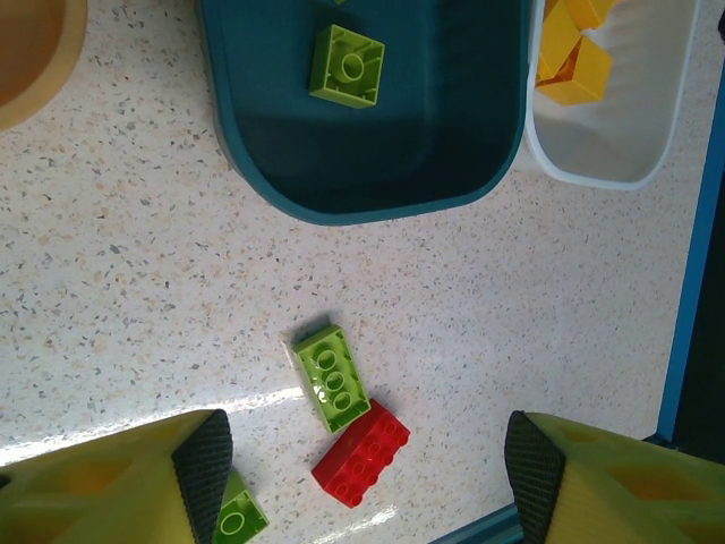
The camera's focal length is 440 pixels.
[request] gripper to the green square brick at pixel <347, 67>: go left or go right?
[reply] left
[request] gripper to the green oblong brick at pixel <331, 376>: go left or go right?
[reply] left
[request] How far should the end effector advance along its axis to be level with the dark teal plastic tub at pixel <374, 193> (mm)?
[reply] approx. 170 mm
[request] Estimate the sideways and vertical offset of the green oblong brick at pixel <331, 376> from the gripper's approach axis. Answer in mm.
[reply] 24 mm to the left, 112 mm down
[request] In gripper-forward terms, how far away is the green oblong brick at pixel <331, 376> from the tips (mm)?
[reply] approx. 149 mm
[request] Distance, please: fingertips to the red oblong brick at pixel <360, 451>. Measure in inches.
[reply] approx. 8.2 in
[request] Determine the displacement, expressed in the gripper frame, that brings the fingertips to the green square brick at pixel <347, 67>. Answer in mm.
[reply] 13 mm to the left, 63 mm up, 188 mm forward
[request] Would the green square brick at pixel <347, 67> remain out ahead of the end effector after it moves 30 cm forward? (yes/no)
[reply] no
